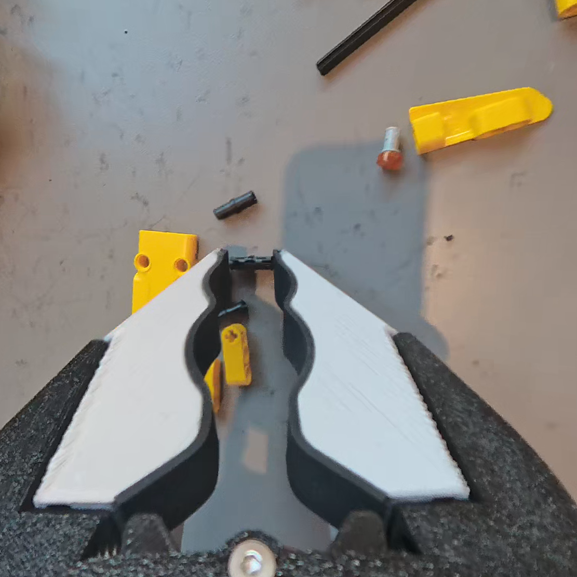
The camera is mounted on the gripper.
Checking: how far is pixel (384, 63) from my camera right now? About 14.2cm.
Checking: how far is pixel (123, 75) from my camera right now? About 15.9cm.
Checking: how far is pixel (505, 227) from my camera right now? About 13.9cm.
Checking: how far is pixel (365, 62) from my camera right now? About 14.3cm.
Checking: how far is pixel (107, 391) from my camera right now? About 7.8cm.
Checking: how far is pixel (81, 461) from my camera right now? About 6.5cm.
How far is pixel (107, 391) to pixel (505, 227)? About 12.6cm.
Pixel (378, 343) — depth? About 9.6cm.
